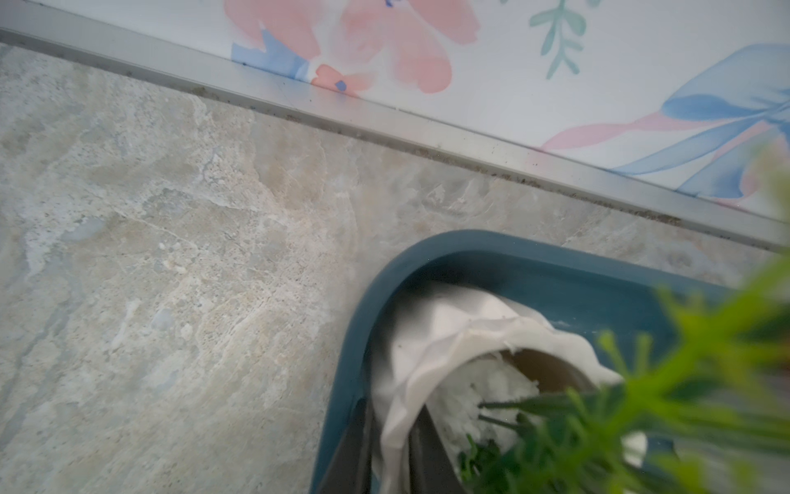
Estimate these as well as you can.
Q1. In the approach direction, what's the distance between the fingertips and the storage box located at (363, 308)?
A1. About 18 mm

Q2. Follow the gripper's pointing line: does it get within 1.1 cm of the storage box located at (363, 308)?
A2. No

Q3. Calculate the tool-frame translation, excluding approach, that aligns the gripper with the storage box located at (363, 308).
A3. 9 mm left and 26 mm up

